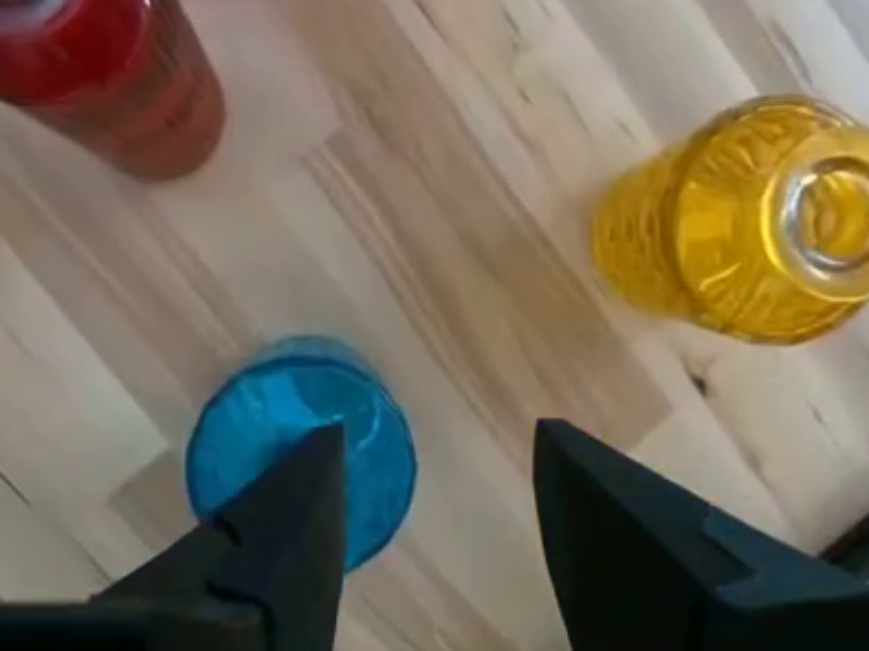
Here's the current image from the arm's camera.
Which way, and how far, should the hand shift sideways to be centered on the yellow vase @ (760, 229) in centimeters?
9.0 right

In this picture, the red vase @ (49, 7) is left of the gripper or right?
left

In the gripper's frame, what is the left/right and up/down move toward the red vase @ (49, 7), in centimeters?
7.3 left, 6.6 up

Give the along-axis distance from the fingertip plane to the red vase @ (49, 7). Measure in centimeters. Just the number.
5.3

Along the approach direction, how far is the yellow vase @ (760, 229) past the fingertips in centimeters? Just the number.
8.9

